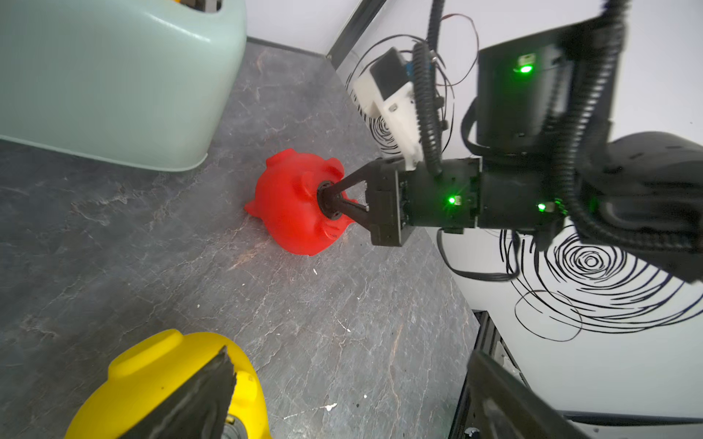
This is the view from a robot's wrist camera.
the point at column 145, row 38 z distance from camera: 15.1 cm
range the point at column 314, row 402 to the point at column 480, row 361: 25.3 cm
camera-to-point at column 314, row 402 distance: 27.6 cm
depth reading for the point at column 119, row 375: 13.9 cm
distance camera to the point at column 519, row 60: 14.2 cm
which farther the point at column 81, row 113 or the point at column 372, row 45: The point at column 372, row 45
